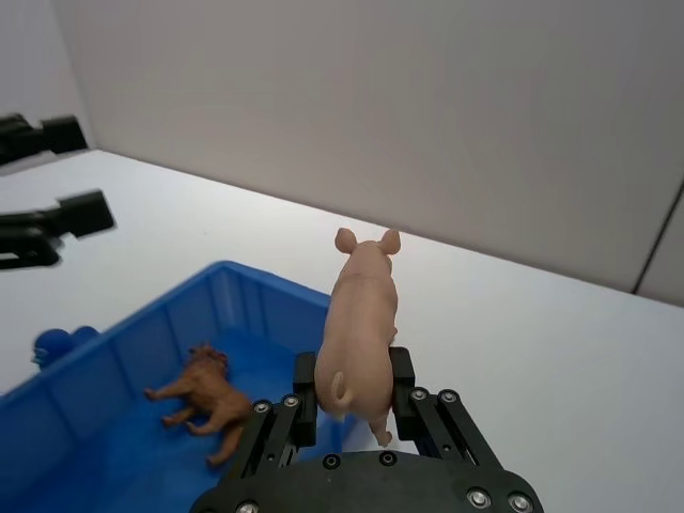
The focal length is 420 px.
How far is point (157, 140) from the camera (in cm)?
76.0
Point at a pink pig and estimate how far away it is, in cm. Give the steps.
Location: (353, 376)
Edge pixels: (324, 334), (393, 337)
Size in pixels = sqrt((393 - 324)^2 + (337 - 334)^2) = 69 px
True size: about 2.6 cm
Distance = focal length * true size / size in pixels = 420 * 2.6 / 69 = 15.8 cm
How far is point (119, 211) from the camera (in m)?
0.622
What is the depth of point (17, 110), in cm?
71.5
